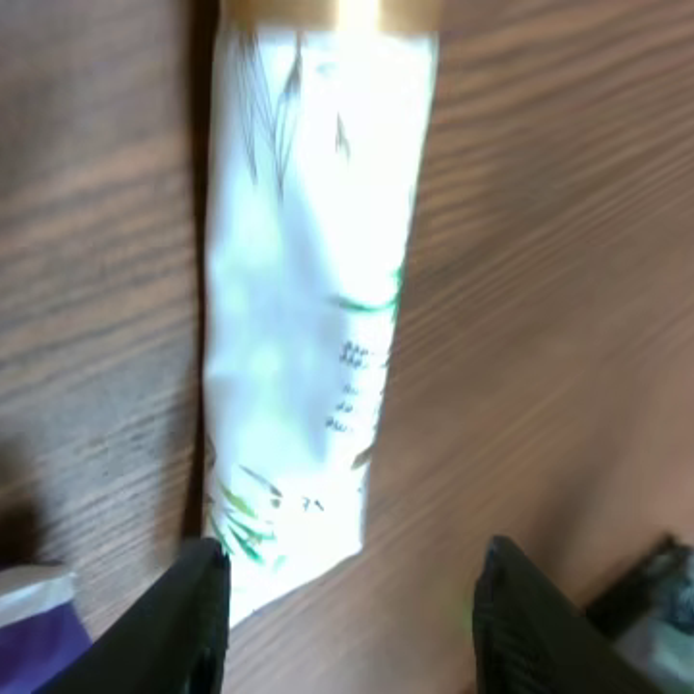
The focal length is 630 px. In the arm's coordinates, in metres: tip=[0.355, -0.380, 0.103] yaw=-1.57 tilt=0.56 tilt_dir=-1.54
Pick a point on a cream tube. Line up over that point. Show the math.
Cream tube: pixel (324, 60)
Spot straight below the gripper: (138, 330)
Gap right in the picture ≈ 0.032 m
Gap up in the picture ≈ 0.070 m
Picture right, in the arm's axes = (cos(yaw), sin(yaw)) = (cos(-1.57), sin(-1.57)) = (0.001, -1.000)
Picture up, in the arm's axes = (-sin(yaw), cos(yaw)) = (1.000, 0.001)
Move = gap right × picture right + gap up × picture up = 0.032 × (0.001, -1.000) + 0.070 × (1.000, 0.001) = (0.070, -0.032) m
Goal = tip + move = (0.355, -0.380) + (0.070, -0.032) = (0.425, -0.412) m
Distance to move = √(0.070² + (-0.032)²) = 0.077 m
Already lined up (within 0.02 m)? 0.077 ≥ 0.02, so no
